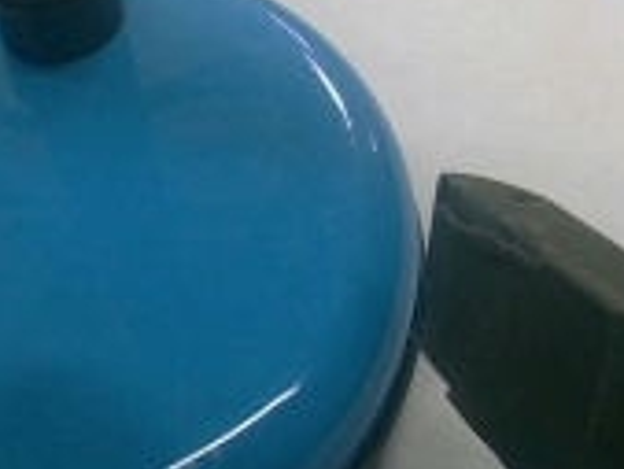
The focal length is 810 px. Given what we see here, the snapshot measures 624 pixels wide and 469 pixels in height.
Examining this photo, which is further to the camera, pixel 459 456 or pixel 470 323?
pixel 459 456

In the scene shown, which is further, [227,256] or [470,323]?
[227,256]

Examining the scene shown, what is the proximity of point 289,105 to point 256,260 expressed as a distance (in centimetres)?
3.2

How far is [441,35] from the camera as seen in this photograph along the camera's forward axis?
0.620ft

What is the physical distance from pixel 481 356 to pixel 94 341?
5.1 cm

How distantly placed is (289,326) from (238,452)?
1.9 cm

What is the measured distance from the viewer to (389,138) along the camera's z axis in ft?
0.459

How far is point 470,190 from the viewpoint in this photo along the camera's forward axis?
10.0 cm

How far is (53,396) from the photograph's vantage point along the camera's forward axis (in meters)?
0.105

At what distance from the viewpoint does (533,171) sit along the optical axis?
0.166 metres

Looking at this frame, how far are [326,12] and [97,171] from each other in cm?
8.6

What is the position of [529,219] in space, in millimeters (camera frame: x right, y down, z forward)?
(22, -2, 93)

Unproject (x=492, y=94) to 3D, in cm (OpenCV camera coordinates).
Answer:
(3.6, -2.9, 17.8)

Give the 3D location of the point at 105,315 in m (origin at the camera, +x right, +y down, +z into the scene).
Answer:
(-0.030, 0.012, 0.113)

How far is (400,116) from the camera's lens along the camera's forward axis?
0.173 metres

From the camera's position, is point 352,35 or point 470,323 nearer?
point 470,323

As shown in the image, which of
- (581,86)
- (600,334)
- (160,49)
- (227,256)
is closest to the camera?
(600,334)

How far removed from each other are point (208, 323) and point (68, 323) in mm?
20

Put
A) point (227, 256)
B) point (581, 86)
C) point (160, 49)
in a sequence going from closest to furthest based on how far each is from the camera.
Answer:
point (227, 256) < point (160, 49) < point (581, 86)

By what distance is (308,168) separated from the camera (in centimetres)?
13.2

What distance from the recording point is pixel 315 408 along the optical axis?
4.41 inches

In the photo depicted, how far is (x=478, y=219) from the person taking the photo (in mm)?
95
